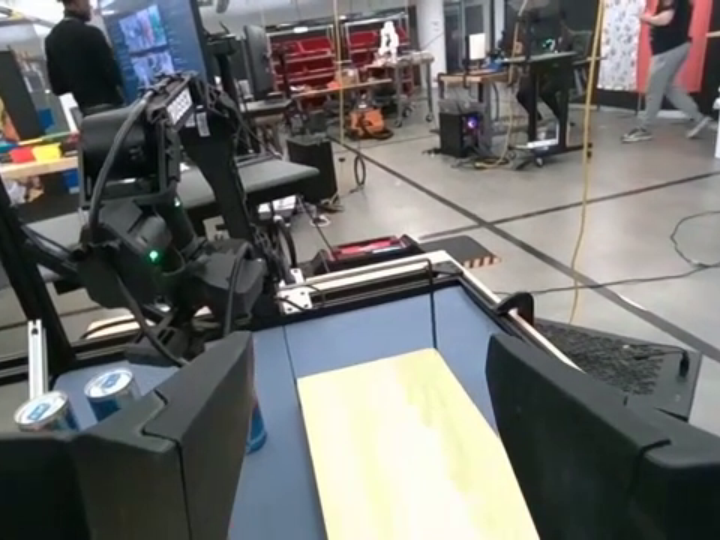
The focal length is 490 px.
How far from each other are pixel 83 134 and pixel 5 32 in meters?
5.330

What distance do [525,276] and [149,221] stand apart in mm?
2683

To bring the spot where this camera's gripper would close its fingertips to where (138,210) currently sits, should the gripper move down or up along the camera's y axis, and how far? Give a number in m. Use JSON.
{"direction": "up", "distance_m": 0.069}

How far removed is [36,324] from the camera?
0.775 meters

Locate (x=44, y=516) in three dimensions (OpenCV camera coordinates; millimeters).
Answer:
(-26, 20, 38)

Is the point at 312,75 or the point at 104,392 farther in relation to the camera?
the point at 312,75

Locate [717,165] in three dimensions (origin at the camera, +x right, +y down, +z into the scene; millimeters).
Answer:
(3001, -876, 4217)

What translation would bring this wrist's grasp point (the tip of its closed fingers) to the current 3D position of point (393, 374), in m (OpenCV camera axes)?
(0.039, 0.118, 0.536)

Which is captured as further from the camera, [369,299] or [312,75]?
[312,75]

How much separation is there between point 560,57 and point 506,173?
123.0 centimetres

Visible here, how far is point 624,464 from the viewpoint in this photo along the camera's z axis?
0.065m

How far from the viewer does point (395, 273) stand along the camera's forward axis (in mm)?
1003

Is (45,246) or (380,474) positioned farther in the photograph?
(45,246)

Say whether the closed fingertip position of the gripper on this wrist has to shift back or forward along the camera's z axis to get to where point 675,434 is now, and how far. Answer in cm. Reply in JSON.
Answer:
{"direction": "back", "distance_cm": 4.4}

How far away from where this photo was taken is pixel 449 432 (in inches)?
21.20

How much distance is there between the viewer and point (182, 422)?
0.211ft

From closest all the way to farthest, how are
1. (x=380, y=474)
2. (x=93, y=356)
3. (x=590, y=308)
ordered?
(x=380, y=474)
(x=93, y=356)
(x=590, y=308)

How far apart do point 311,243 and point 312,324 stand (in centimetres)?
280.9

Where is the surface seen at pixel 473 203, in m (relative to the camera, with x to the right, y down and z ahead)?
(0.930, -0.550, 4.083)

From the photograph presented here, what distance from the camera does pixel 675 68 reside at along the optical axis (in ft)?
16.455

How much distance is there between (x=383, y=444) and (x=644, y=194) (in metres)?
4.009

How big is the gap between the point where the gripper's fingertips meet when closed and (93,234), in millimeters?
346

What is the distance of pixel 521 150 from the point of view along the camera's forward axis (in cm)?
514.6

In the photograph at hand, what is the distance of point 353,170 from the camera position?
18.070ft

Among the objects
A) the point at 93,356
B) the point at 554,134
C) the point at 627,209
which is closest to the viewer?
the point at 93,356

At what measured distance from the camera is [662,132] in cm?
546.2

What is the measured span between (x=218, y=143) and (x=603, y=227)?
3234mm
